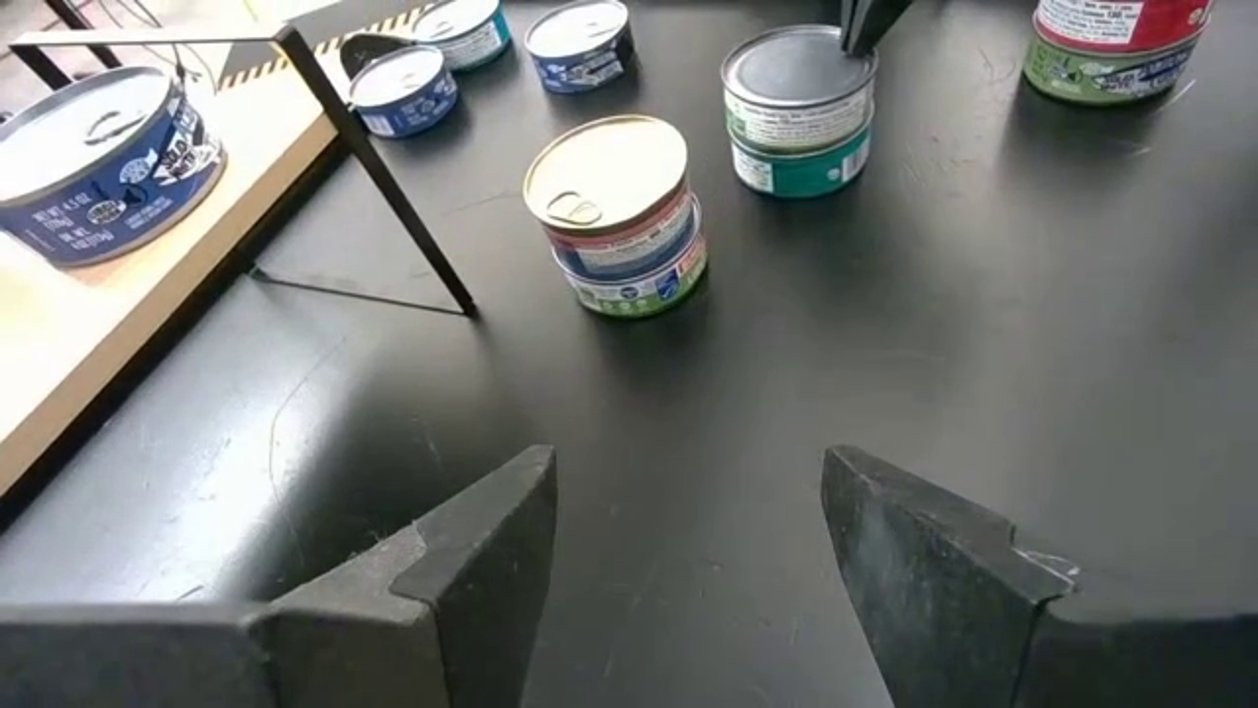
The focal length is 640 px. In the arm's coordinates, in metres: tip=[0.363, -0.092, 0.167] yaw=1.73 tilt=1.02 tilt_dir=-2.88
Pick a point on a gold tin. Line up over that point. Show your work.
Gold tin: at (620, 213)
Going straight down, the gripper lands at: (739, 681)
Offset right in the picture ≈ -0.034 m
Offset up in the picture ≈ 0.192 m
Picture right, in the arm's axes = (cos(yaw), sin(yaw)) = (cos(1.73), sin(1.73)) = (-0.159, 0.987)
Picture up, in the arm's axes = (-sin(yaw), cos(yaw)) = (-0.987, -0.159)
Move = offset right * picture right + offset up * picture up = -0.034 * (-0.159, 0.987) + 0.192 * (-0.987, -0.159) = (-0.184, -0.064) m
New position = tip + move = (0.363, -0.092) + (-0.184, -0.064) = (0.179, -0.156) m
Distance to move = sqrt((-0.184)^2 + (-0.064)^2) = 0.195 m
Lined up already (within 0.02 m)? 0.195 >= 0.02, so no
